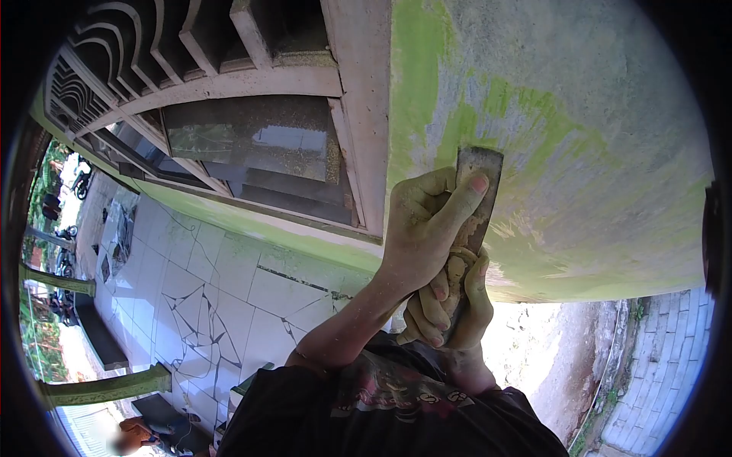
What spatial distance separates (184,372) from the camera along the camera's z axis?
74.26 inches

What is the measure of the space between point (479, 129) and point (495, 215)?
15.0 cm

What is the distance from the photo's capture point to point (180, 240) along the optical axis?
7.317 feet

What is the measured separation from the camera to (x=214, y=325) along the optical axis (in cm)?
198.6

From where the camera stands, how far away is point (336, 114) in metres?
0.210

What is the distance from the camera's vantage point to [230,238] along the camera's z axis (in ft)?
7.022

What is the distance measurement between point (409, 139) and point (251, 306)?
225.4 cm

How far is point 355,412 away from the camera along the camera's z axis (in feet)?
0.658

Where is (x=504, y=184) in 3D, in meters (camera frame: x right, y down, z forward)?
(0.132, -0.052, 0.187)

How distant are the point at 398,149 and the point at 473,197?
0.080m

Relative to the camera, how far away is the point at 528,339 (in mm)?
1941

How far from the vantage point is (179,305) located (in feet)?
6.618

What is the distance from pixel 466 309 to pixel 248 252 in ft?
7.508

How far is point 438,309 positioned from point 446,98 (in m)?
0.167

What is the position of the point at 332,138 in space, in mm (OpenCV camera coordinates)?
(-39, -127, 273)

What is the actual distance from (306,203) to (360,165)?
0.346m

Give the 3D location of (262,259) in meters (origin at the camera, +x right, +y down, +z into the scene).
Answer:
(-0.978, 0.183, 2.105)

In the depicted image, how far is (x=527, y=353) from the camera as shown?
189.8 cm
